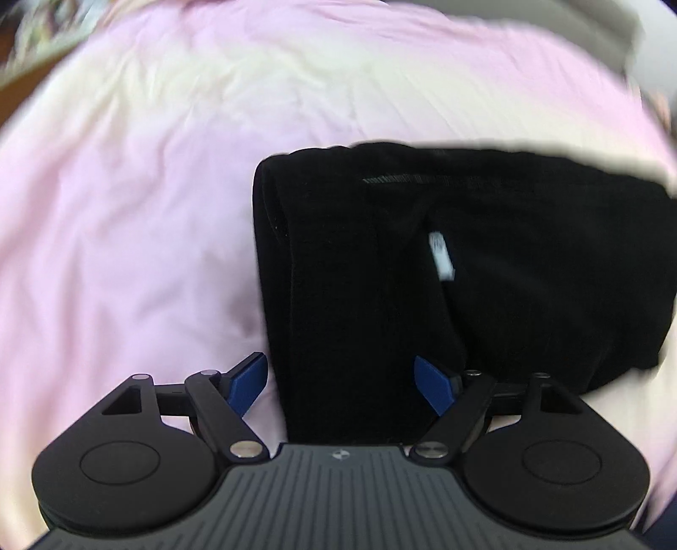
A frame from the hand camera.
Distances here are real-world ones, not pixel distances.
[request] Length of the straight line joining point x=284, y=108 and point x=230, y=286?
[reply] 18.8 cm
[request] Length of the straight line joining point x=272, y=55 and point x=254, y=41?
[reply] 5.9 cm
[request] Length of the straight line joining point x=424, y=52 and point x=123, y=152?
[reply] 46.8 cm
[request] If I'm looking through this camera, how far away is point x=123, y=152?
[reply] 19.9 cm
